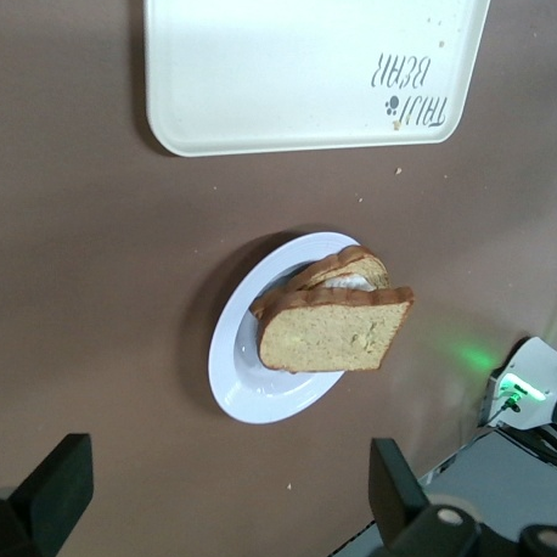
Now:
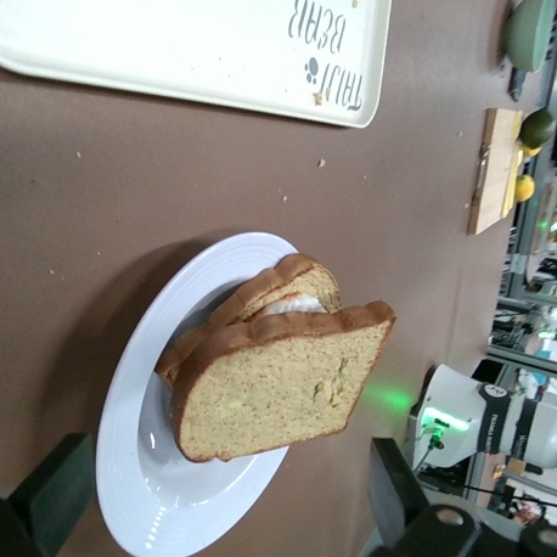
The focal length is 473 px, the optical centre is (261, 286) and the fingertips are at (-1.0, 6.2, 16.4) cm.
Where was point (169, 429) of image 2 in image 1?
[255, 346]
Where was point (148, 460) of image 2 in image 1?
[241, 362]
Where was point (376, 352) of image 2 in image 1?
[399, 321]
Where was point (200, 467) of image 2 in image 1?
[275, 373]
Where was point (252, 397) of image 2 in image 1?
[306, 336]
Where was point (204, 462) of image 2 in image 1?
[277, 371]
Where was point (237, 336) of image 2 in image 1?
[297, 299]
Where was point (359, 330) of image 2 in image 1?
[383, 305]
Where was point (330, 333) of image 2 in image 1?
[361, 305]
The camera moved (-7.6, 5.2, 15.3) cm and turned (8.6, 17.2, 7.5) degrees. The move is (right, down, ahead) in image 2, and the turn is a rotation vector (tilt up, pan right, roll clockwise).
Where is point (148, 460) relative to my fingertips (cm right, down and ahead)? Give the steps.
In image 1: (241, 362)
Lens distortion: small
Corrected for the turn = (241, 362) rotated by (-8.6, -17.2, -7.5) degrees = (105, 456)
Parallax in x = 105 − 148 = -43 px
Pixels from centre = 105 − 261 = -156 px
Depth = (focal length × move right − pixels from centre × move ahead) / parallax = (473 × (-7.6) − (-156) × 15.3) / (-43) = (-3594.8 − (-2386.8)) / (-43) = -1208 / (-43) = 28.1 cm
Right of the camera = (x − centre x) × depth / focal length = (148 − 261) × 28.1 / 473 = -6.7 cm
Down from the camera = (y − centre y) × depth / focal length = (460 − 286) × 28.1 / 473 = 10.3 cm
Offset = (right, down, depth) − fingertips = (-6.7, 10.3, 28.1) − (-1.0, 6.2, 16.4) = (-5.7, 4.1, 11.7) cm
Between the fingers? no
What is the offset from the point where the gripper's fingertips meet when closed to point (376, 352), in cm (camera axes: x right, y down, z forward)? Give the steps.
In image 1: (399, 321)
Lens distortion: small
Corrected for the turn = (399, 321) rotated by (-8.6, -17.2, -7.5) degrees = (263, 382)
Parallax in x = 263 − 376 = -113 px
Pixels from centre = 263 − 261 = 2 px
Depth = (focal length × move right − pixels from centre × move ahead) / parallax = (473 × (-7.6) − 2 × 15.3) / (-113) = (-3594.8 − 30.6) / (-113) = -3625.4 / (-113) = 32.1 cm
Right of the camera = (x − centre x) × depth / focal length = (376 − 261) × 32.1 / 473 = 7.8 cm
Down from the camera = (y − centre y) × depth / focal length = (352 − 286) × 32.1 / 473 = 4.5 cm
Offset = (right, down, depth) − fingertips = (7.8, 4.5, 32.1) − (-1.0, 6.2, 16.4) = (8.8, -1.7, 15.7) cm
Between the fingers? no
